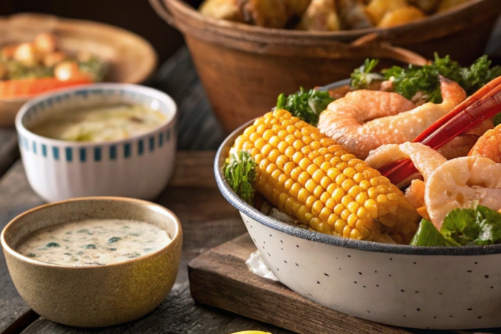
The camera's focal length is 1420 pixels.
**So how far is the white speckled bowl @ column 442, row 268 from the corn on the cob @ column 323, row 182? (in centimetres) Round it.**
roughly 12 cm

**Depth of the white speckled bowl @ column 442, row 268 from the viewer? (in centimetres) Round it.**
roughly 103 cm

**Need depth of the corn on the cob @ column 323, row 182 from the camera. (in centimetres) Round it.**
roughly 109 cm

